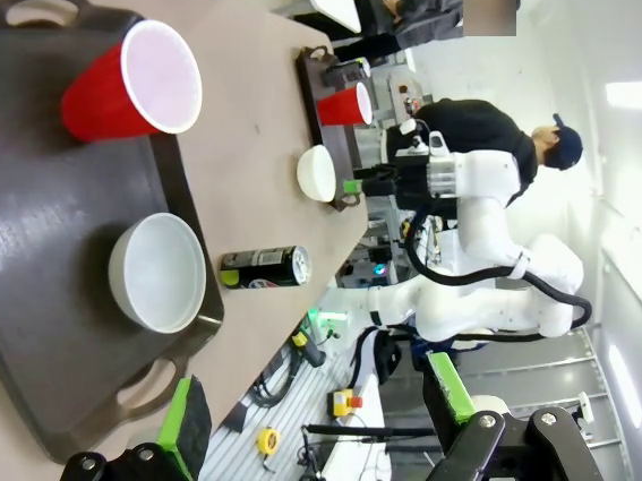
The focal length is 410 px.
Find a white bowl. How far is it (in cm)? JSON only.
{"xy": [156, 271], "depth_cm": 41.1}
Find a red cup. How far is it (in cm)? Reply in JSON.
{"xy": [126, 85], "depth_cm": 27.1}
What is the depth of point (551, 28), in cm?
338.3
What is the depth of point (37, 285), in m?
0.311
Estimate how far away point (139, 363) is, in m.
0.413
